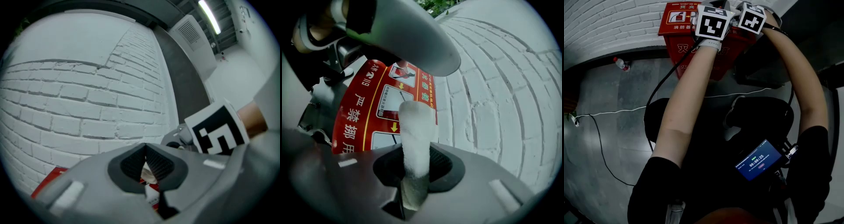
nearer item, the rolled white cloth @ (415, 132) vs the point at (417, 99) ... the rolled white cloth @ (415, 132)
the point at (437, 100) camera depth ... 10.2 inches
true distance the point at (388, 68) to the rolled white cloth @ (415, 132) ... 5.3 inches
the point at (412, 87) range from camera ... 5.7 inches
